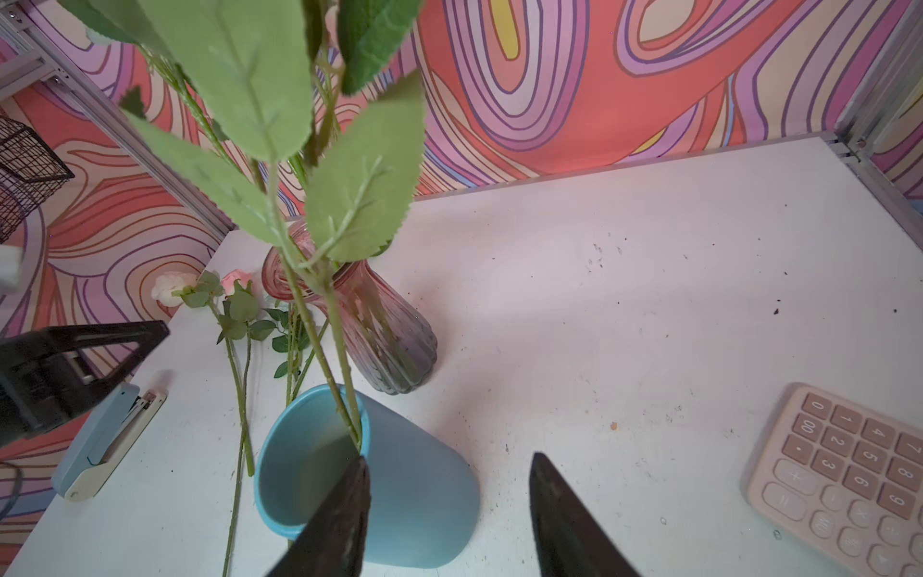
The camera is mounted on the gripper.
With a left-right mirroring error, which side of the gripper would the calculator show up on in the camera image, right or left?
Left.
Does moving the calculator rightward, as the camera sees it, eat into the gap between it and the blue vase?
No.
